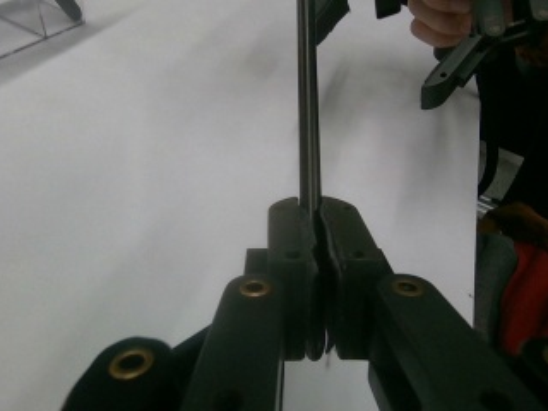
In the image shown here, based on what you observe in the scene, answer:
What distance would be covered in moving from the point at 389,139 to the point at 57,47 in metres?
0.255

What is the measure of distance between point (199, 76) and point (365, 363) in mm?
228

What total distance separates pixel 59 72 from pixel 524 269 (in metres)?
0.394

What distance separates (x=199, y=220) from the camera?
7.75 inches

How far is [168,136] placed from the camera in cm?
23.2

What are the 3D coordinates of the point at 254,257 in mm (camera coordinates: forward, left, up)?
(88, 5, -12)

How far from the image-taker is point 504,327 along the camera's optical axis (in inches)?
10.17

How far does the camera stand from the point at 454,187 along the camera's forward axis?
26.5 centimetres

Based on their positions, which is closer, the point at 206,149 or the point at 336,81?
the point at 206,149

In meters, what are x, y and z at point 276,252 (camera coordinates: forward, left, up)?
(0.080, -0.001, -0.010)

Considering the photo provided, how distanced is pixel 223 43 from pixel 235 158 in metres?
0.144

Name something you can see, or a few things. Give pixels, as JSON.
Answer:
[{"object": "pen", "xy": [305, 103]}]

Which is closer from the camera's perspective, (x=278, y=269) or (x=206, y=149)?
(x=278, y=269)

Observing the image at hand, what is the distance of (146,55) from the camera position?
283mm

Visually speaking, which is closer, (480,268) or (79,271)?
(79,271)

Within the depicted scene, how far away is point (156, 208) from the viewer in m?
0.195

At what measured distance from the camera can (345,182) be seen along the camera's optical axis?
24.2 centimetres

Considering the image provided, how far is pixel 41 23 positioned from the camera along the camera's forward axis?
0.257 metres
